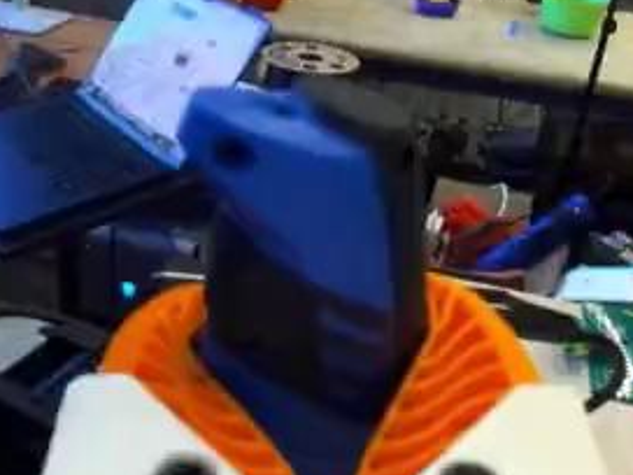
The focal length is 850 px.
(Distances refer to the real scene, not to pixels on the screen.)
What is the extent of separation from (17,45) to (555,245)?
1203 millimetres

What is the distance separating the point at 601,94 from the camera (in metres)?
2.143

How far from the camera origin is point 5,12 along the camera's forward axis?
1.939 meters

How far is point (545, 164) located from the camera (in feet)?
8.948

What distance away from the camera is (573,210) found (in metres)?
1.117

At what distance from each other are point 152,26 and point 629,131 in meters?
1.804

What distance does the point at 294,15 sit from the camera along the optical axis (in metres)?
2.356

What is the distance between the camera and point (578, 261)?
1.120 metres

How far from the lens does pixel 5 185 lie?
1.004m

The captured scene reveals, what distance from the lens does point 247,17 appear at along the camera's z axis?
107.1 cm

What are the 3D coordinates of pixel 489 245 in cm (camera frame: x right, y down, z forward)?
(23.9, 1.1, 118.2)

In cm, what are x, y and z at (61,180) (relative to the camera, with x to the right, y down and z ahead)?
(-30.6, -6.9, 101.8)

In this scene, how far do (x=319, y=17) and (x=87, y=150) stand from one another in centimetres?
139.5

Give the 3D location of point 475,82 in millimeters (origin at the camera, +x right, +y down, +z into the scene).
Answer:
(405, -394, 2175)

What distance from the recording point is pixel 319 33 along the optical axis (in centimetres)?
221.8
